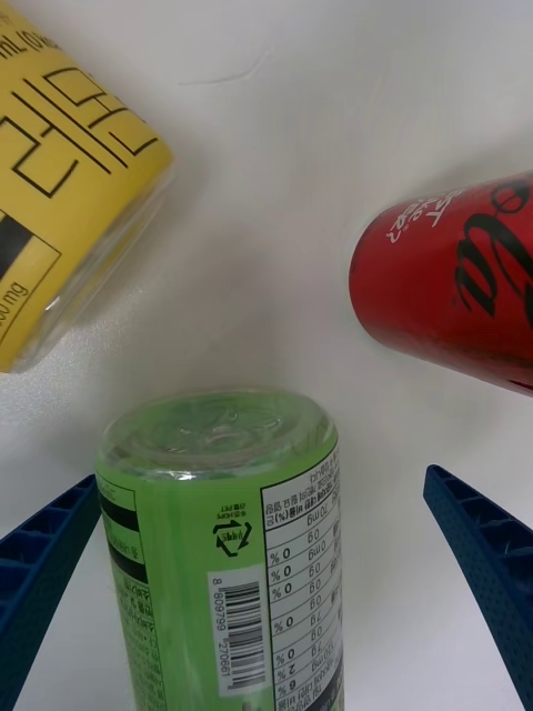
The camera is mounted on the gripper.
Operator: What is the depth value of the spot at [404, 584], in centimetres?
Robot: 18.8 centimetres
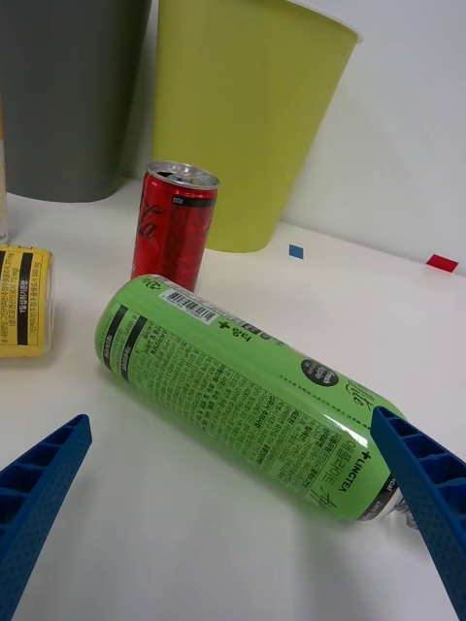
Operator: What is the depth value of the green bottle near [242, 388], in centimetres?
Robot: 17.9 centimetres
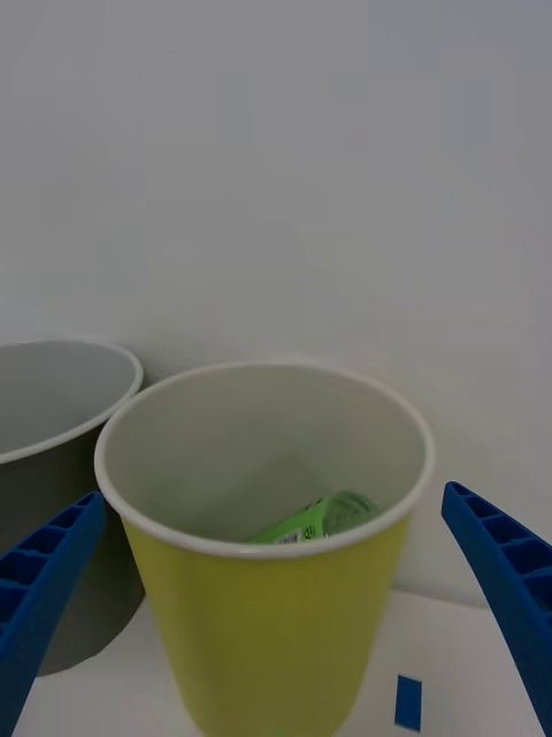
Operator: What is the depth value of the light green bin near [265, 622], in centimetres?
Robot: 23.2 centimetres
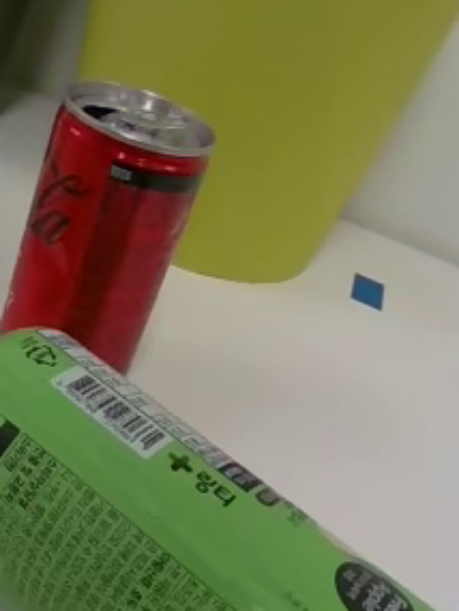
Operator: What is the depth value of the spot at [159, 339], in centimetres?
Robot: 36.9 centimetres
